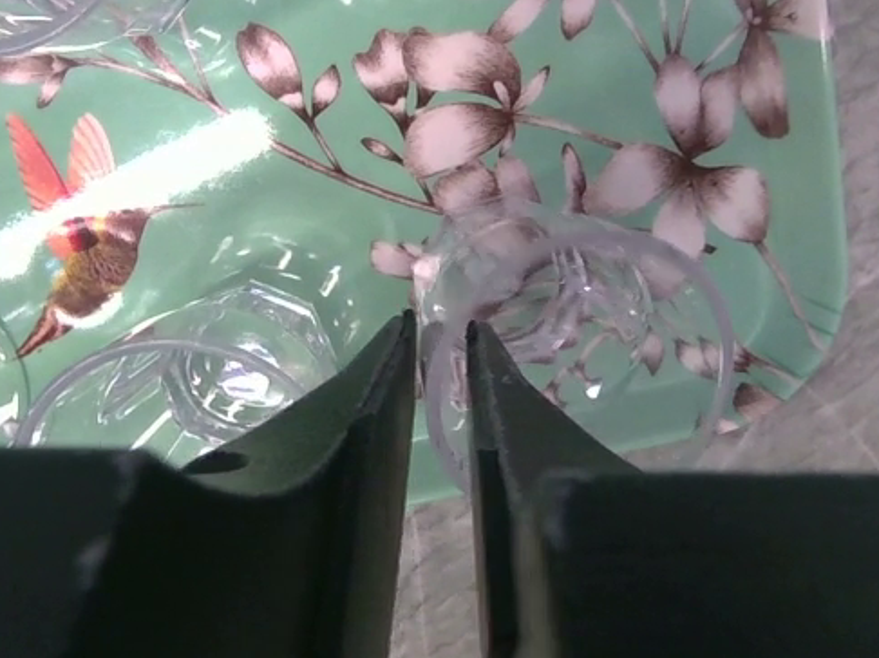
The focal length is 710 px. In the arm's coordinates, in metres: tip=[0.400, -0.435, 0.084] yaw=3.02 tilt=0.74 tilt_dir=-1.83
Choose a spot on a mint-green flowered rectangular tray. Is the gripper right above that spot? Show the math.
Mint-green flowered rectangular tray: at (346, 11)
Going straight down, the gripper lands at: (427, 285)
Error right in the image ≈ -0.022 m
Error up in the image ≈ 0.074 m
Image right, in the arm's axes = (cos(yaw), sin(yaw)) = (cos(3.02), sin(3.02)) = (-0.993, 0.121)
Image up, in the arm's axes = (-sin(yaw), cos(yaw)) = (-0.121, -0.993)
Move = error right × image right + error up × image up = -0.022 × (-0.993, 0.121) + 0.074 × (-0.121, -0.993) = (0.013, -0.076) m
Goal = tip + move = (0.400, -0.435) + (0.013, -0.076) = (0.413, -0.511) m
Distance to move = √(0.013² + (-0.076)²) = 0.077 m
Lined up (within 0.02 m)? 0.077 ≥ 0.02, so no
